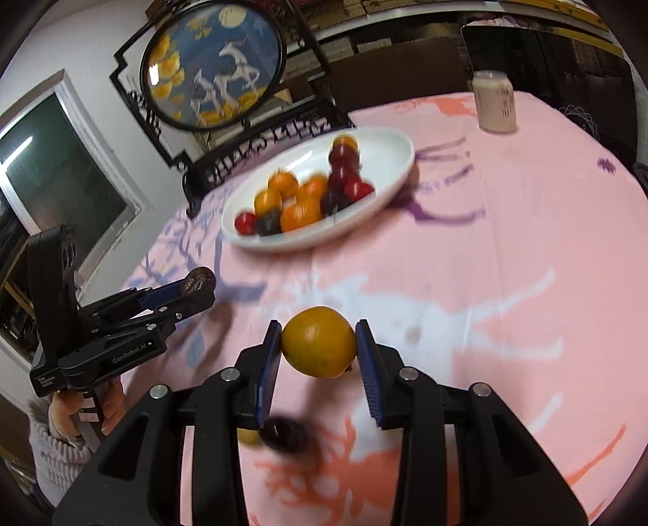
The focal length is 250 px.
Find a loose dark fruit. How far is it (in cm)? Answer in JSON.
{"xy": [286, 435], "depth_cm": 11.3}
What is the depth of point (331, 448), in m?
0.12
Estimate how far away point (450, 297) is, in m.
0.15
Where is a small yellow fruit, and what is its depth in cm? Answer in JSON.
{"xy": [248, 436], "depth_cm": 12.8}
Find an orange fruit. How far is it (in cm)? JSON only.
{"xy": [319, 342], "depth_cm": 10.7}
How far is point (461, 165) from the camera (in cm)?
23.5
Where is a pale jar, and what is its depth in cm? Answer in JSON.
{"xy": [495, 101], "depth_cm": 22.1}
